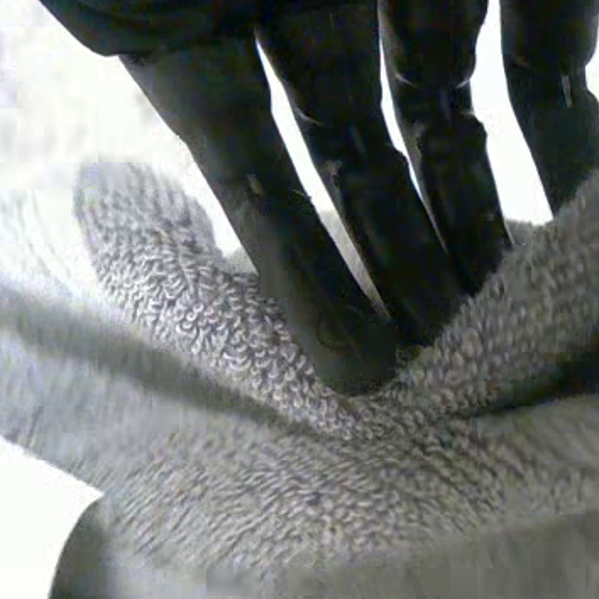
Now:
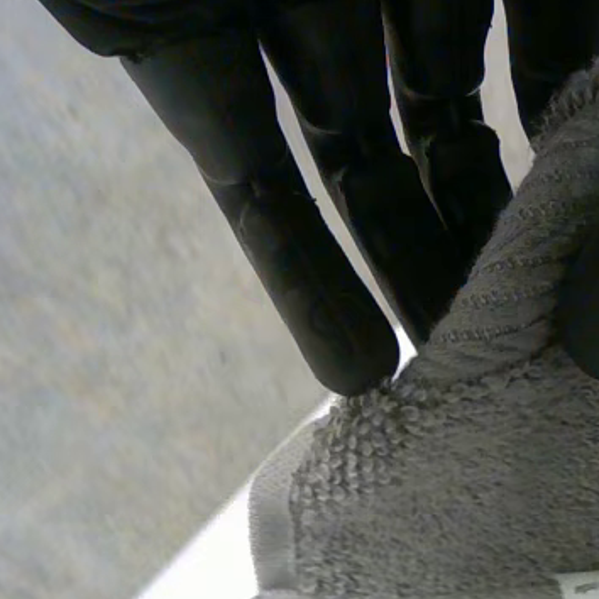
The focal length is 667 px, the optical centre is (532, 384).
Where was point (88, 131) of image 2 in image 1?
out of view
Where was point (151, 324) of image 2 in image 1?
out of view
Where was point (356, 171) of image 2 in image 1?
moved
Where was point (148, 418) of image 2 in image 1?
out of view
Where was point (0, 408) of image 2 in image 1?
out of view
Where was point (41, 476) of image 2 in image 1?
out of view
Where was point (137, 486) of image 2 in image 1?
out of view
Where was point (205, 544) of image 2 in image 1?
out of view
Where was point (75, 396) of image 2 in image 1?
out of view
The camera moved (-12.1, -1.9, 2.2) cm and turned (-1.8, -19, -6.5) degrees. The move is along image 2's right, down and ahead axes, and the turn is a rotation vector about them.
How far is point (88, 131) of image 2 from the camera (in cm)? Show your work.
In image 1: out of view, so can't triangulate
Estimated depth ≈ 53.4 cm
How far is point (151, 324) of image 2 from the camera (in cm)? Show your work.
In image 1: out of view, so can't triangulate
Estimated depth ≈ 58.5 cm
